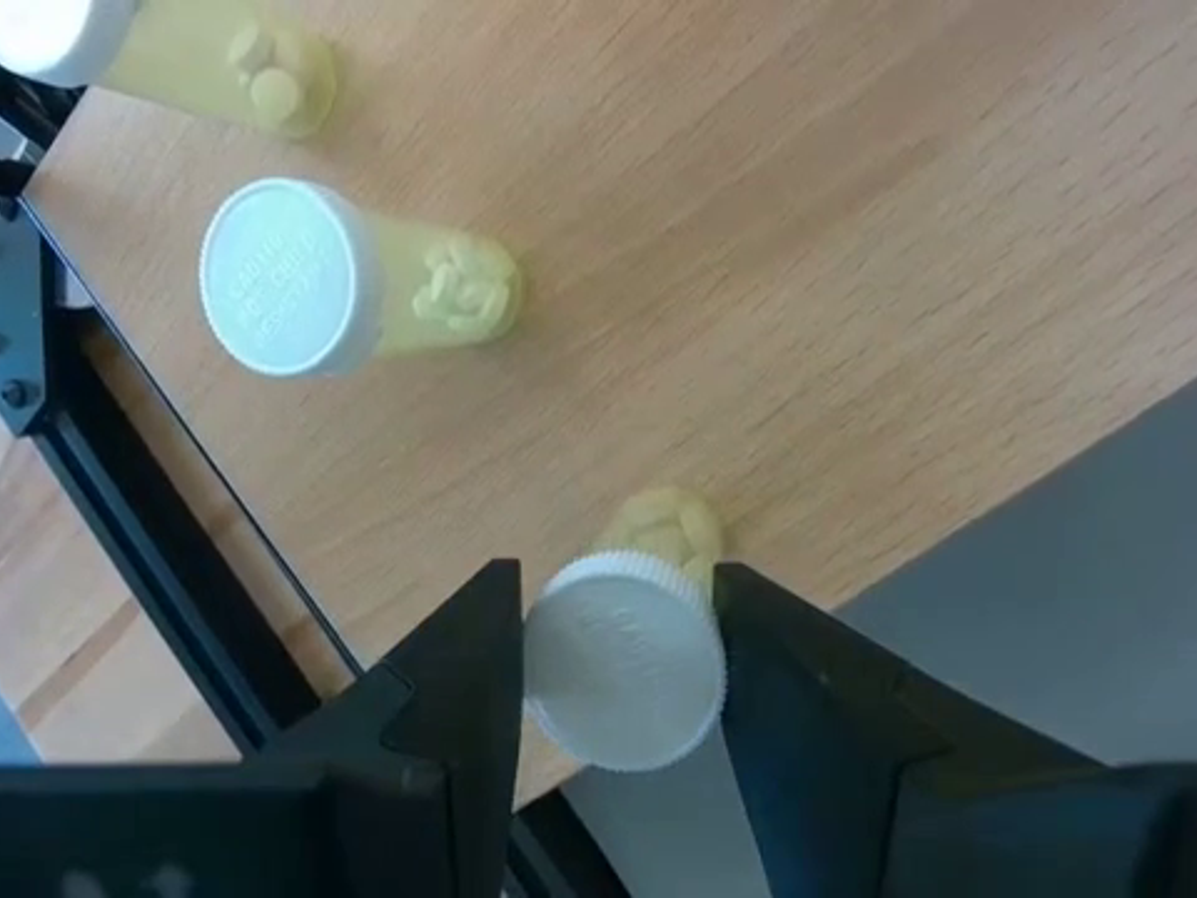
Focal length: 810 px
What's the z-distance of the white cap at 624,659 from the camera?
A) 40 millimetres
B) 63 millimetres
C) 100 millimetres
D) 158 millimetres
C) 100 millimetres

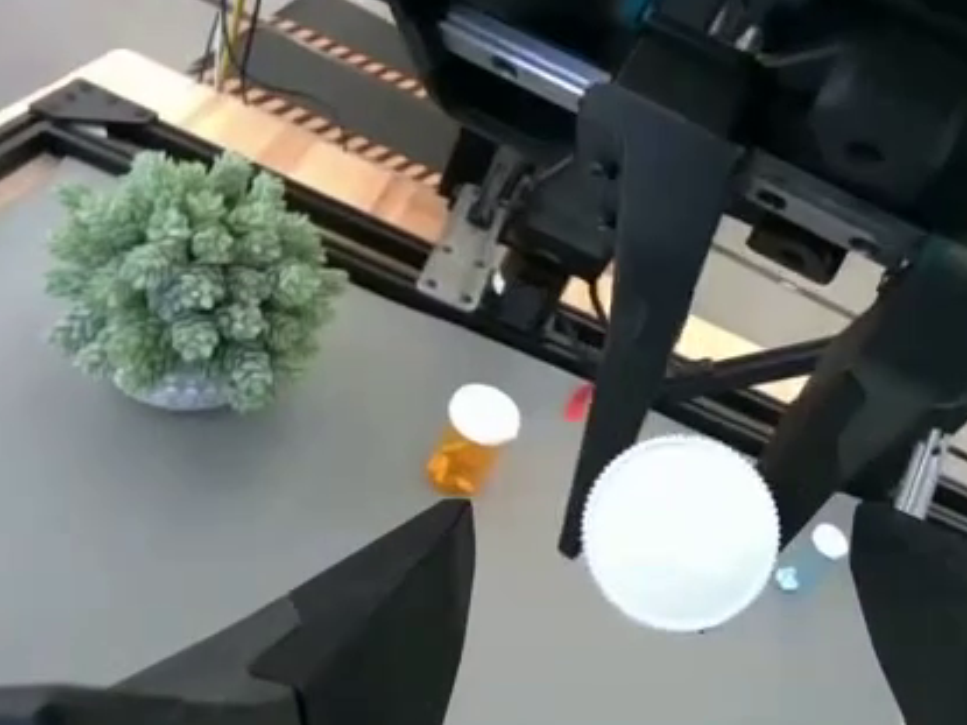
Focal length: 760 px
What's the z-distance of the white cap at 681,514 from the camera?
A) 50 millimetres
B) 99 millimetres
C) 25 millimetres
B) 99 millimetres

